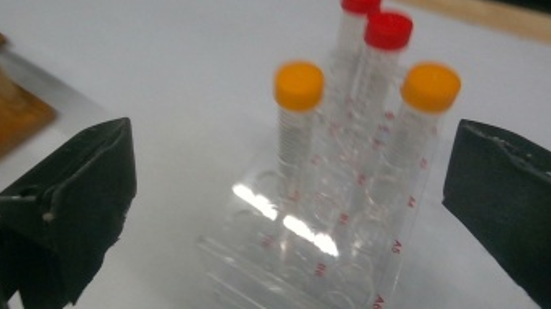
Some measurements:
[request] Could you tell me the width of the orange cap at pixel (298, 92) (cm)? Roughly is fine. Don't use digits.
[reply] Two centimetres
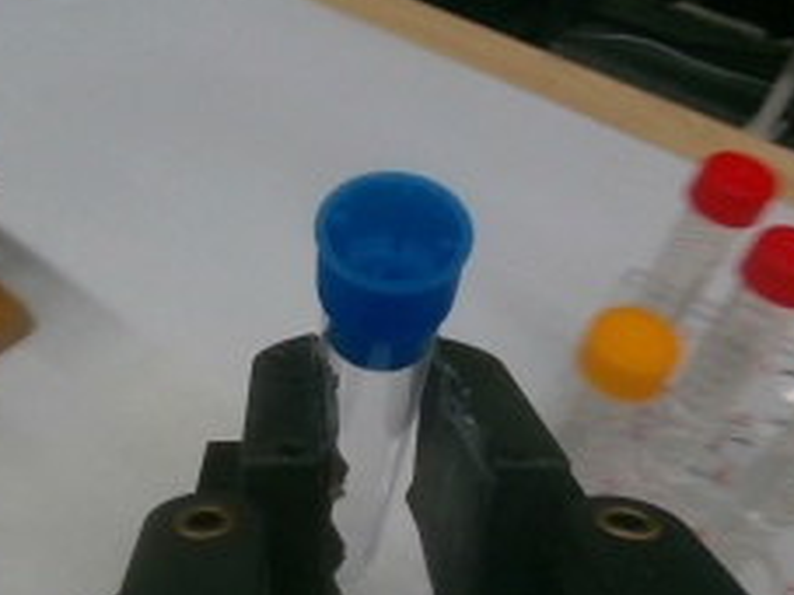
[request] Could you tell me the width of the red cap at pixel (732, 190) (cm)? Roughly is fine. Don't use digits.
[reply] Two centimetres
